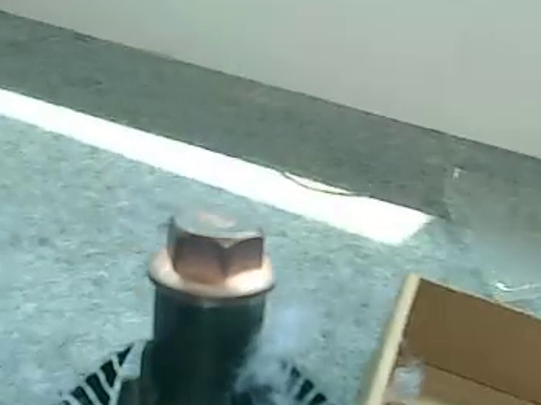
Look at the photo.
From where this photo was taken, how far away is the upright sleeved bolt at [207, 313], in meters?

0.106 m.

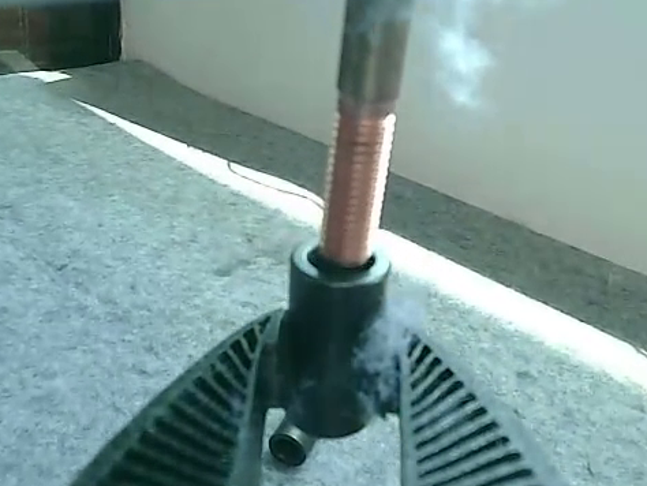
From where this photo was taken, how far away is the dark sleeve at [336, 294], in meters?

0.104 m.

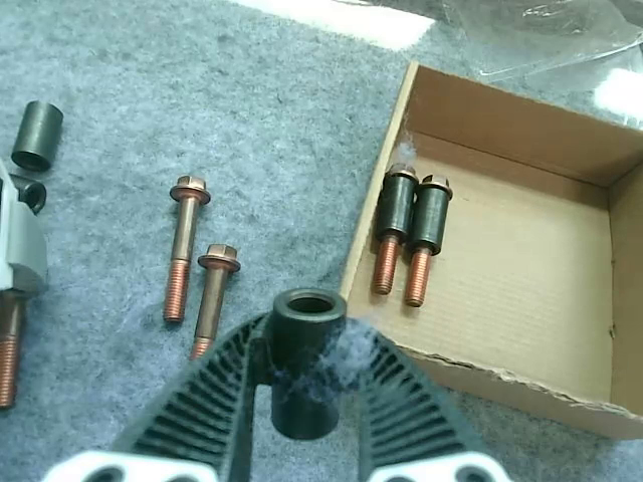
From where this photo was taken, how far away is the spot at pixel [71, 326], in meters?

0.209 m.

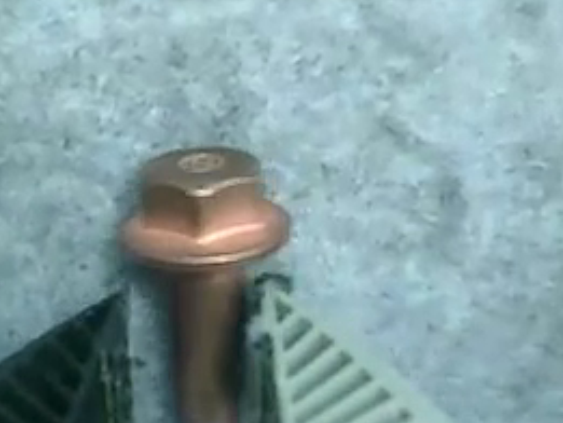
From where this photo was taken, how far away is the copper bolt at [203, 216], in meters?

0.107 m.

